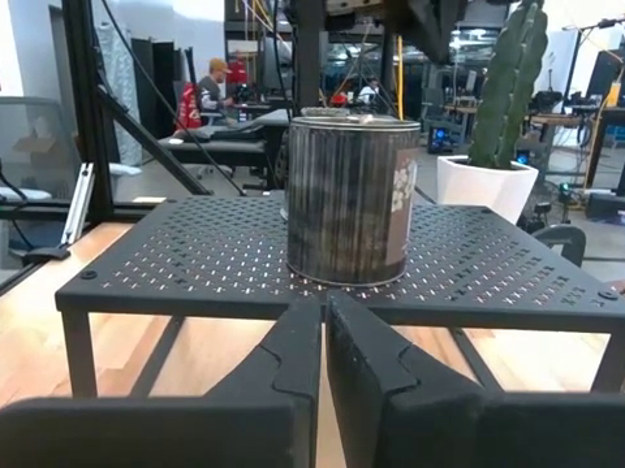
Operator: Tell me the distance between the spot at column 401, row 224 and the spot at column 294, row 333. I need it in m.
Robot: 0.182 m
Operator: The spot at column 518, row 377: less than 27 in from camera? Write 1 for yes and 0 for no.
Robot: 1
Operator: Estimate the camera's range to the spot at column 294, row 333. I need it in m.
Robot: 0.078 m
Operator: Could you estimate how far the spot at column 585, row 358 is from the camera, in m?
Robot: 0.439 m
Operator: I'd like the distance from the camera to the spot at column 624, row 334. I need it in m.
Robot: 0.238 m
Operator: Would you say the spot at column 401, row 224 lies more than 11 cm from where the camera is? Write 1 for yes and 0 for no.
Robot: 1
